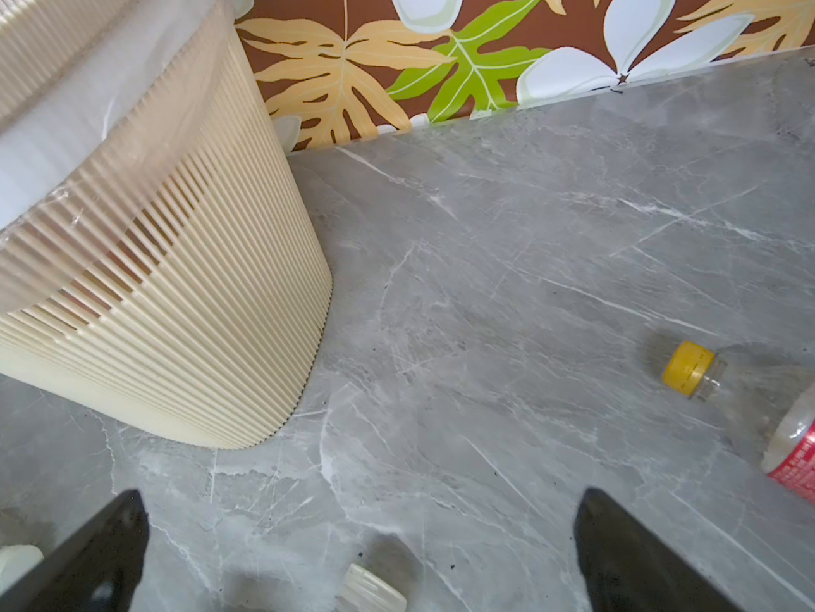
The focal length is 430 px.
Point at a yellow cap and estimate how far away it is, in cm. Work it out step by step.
Position in the image: (692, 358)
Edge pixels: (674, 389), (700, 345)
Size in the image = √((700 - 674)² + (389 - 345)²) = 51 px
Physical size ≈ 3.0 cm
Depth = focal length × physical size / size in the image = 430 × 3.0 / 51 = 25.3 cm
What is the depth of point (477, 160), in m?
0.469
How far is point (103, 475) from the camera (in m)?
0.378
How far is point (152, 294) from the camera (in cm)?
20.8
